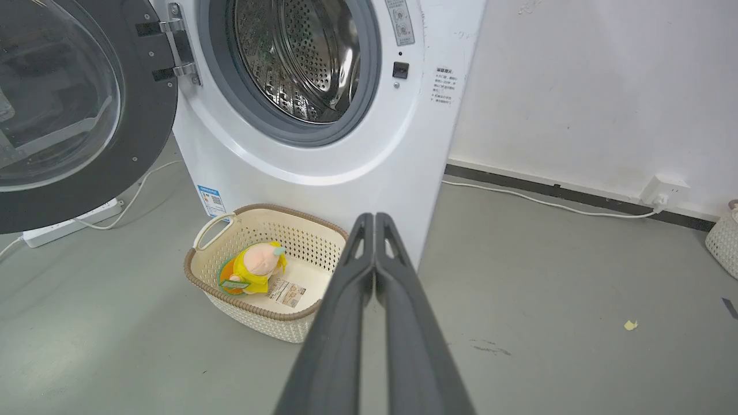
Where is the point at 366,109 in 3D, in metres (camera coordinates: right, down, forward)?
(-0.001, -0.159, 0.477)

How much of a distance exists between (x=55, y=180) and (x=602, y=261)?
1.190m

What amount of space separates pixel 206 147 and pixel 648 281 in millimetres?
1161

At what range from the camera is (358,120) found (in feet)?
1.608

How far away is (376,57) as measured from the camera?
41.9cm

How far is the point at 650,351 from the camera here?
579 mm

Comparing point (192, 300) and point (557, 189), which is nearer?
point (192, 300)

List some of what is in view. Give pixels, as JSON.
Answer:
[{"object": "power strip", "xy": [68, 222]}]

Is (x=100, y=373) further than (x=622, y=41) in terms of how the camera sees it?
No

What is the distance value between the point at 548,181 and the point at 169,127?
1.093 m

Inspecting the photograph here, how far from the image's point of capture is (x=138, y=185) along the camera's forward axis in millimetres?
962

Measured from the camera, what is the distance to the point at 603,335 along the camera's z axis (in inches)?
23.98

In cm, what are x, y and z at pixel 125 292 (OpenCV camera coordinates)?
(-56.5, 20.9, 64.5)

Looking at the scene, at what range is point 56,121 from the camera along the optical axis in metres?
0.391

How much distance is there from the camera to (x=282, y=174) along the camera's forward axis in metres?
0.612

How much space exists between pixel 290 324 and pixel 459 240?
1.759 ft

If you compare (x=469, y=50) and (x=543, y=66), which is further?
(x=543, y=66)

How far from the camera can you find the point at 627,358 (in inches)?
22.39
